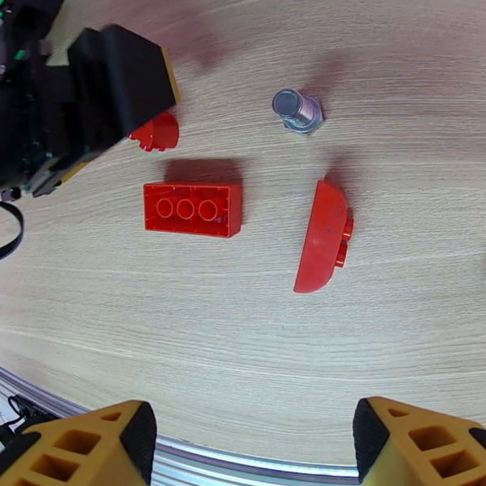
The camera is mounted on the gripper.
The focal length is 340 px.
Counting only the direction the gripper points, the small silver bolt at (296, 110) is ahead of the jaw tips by ten centimetres.
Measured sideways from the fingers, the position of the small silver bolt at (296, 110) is two centimetres to the right.
